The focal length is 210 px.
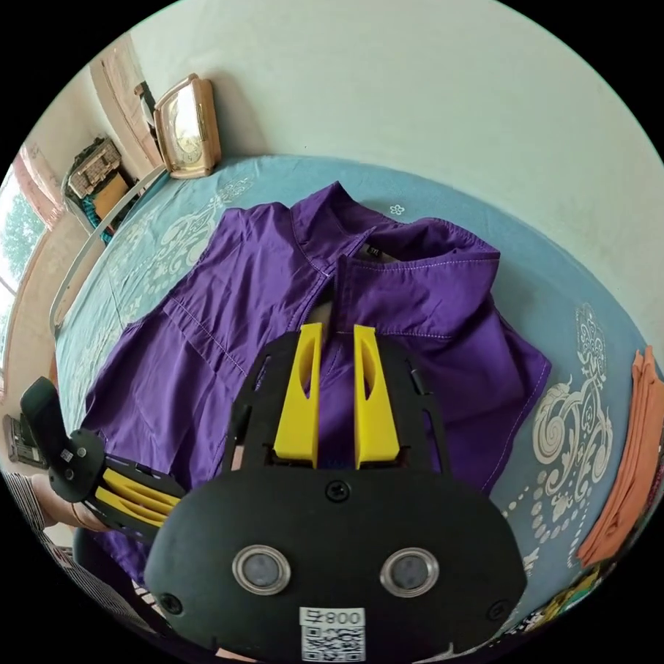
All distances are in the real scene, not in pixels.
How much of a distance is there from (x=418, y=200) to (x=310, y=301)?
0.772 ft

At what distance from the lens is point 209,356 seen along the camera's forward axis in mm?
206

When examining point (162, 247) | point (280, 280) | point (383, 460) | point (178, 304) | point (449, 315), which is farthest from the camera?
point (162, 247)

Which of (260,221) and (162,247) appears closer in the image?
(260,221)

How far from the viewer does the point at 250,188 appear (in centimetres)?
34.2

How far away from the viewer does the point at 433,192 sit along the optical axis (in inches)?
10.23

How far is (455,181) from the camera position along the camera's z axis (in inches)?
10.55

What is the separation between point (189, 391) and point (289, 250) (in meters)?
0.191

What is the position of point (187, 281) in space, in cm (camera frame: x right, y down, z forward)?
(-21.4, -7.4, 25.7)

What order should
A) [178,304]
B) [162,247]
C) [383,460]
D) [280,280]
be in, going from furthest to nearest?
[162,247]
[178,304]
[280,280]
[383,460]

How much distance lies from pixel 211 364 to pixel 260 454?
7.10 inches

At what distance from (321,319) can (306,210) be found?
14.1 centimetres

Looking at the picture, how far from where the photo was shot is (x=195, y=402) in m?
0.187

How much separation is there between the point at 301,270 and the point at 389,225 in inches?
4.57

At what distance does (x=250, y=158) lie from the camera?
0.414 meters

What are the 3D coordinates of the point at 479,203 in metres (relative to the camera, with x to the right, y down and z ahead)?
(0.237, -0.210, 0.242)

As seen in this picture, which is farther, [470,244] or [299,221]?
[299,221]

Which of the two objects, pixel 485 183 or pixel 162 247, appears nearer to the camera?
pixel 485 183

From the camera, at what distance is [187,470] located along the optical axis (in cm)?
15.8

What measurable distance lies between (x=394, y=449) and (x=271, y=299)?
0.572 ft

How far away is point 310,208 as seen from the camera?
224 millimetres

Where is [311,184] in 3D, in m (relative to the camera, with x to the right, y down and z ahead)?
(-0.038, -0.261, 0.309)

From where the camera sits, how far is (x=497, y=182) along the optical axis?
21.9 centimetres
